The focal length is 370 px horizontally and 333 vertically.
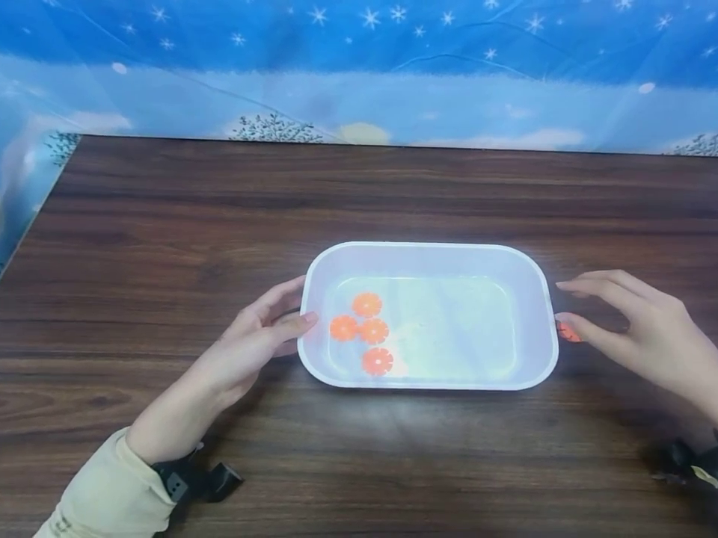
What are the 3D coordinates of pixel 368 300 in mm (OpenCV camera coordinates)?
(11, 41, 438)

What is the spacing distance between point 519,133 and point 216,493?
576 mm

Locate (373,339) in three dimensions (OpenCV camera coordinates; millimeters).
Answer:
(17, 87, 411)

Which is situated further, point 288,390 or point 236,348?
point 288,390

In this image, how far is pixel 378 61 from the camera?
43.7 cm

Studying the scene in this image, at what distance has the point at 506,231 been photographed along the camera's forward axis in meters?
0.47

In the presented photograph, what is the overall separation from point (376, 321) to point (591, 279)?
8.60 inches

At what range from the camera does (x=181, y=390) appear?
0.29 m

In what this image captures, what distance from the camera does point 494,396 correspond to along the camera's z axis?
1.266 feet

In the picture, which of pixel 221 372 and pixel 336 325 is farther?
pixel 336 325

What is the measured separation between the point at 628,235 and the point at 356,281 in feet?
1.16

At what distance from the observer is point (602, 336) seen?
0.962 ft

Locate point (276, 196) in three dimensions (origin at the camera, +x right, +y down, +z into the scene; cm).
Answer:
(-10.8, -10.6, 50.7)

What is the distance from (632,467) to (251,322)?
394 mm

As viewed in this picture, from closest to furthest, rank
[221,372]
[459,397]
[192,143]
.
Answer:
[221,372] → [459,397] → [192,143]

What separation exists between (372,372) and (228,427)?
0.15 meters

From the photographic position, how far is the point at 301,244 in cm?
47.3

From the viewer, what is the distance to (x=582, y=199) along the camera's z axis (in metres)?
0.49

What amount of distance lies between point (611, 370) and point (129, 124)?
2.312 feet

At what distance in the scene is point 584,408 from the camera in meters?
0.37

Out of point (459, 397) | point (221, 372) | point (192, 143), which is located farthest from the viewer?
point (192, 143)

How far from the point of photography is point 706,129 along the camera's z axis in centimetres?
47.9

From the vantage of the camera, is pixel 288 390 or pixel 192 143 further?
pixel 192 143
